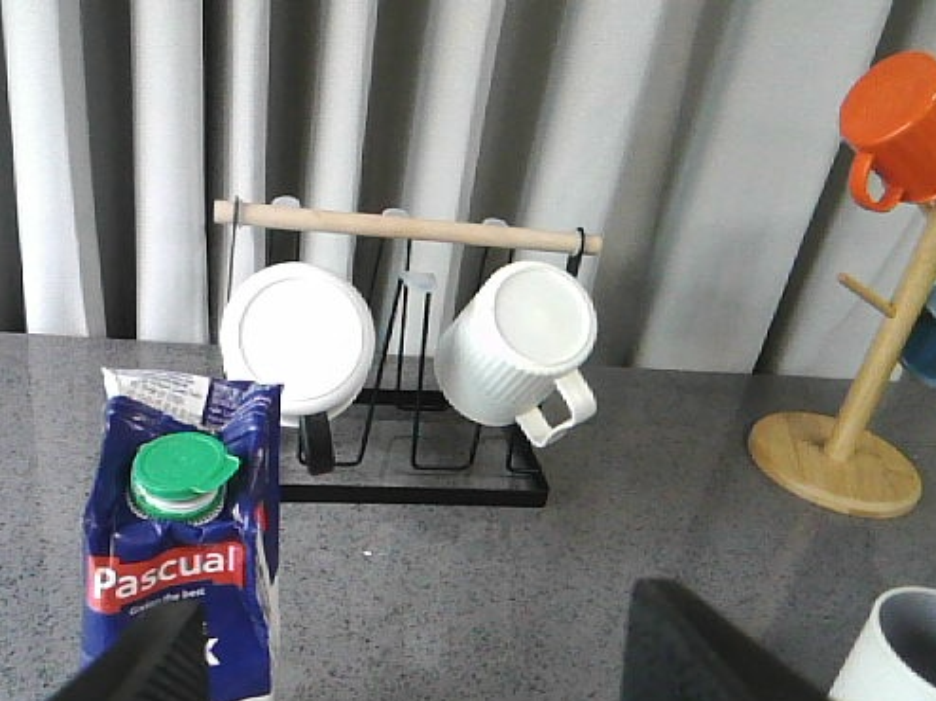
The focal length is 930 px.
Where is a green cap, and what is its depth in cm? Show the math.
Location: (180, 468)
Edge pixels: (131, 476), (232, 476)
Size in pixels = 232 - 131 = 101 px
Actual size ≈ 3.3 cm
Depth = focal length × actual size / size in pixels = 930 × 3.3 / 101 = 30.4 cm
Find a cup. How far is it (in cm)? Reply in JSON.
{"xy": [921, 133], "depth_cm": 57.4}
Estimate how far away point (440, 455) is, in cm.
67.6
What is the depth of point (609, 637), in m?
0.551
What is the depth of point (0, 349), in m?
0.712
